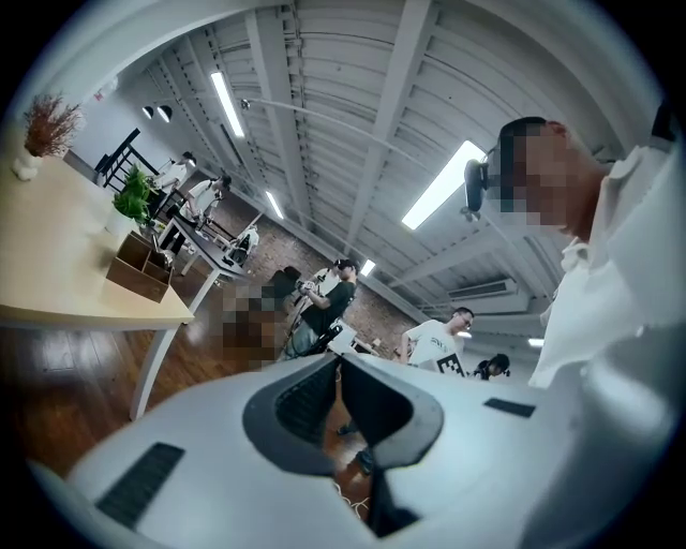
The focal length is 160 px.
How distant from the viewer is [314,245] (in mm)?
5051

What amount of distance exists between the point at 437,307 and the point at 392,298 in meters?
1.371

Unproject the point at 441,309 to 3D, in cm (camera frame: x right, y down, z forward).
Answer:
(256.3, 93.4, 371.4)

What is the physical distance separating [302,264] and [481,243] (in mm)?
4494

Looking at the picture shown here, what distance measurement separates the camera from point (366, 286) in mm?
5001

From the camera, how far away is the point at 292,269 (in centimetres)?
265.4

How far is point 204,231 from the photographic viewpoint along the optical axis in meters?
3.992

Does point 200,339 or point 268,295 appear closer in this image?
point 200,339

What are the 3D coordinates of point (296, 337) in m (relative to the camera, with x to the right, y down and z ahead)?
(-0.383, 0.550, 1.302)

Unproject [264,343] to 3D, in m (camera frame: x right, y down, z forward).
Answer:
(-1.122, 1.033, 2.122)

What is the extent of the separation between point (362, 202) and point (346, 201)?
78.1cm

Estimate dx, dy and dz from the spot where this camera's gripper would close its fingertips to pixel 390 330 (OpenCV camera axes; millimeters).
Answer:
(1554, 1774, 4708)

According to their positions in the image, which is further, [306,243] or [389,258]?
[306,243]

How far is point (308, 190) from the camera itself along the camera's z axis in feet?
11.573

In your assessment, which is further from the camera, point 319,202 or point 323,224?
point 323,224

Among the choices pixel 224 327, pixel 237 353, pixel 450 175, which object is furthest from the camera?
pixel 224 327

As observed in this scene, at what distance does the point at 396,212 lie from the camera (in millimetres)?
2534

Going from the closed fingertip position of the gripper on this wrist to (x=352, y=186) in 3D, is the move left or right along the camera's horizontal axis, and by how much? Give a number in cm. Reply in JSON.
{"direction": "right", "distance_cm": 18.2}

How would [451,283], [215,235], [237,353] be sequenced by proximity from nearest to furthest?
[237,353] → [451,283] → [215,235]

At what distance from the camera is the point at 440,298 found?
397.1cm

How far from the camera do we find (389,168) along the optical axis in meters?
1.881

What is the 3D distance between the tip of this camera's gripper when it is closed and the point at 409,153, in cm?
215.6

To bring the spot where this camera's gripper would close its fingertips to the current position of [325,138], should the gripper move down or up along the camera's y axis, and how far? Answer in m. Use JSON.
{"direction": "up", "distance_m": 2.039}

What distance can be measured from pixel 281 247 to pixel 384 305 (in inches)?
149.26

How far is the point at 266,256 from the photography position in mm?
4977

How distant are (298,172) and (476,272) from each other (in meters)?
3.848

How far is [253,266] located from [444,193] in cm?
531.2
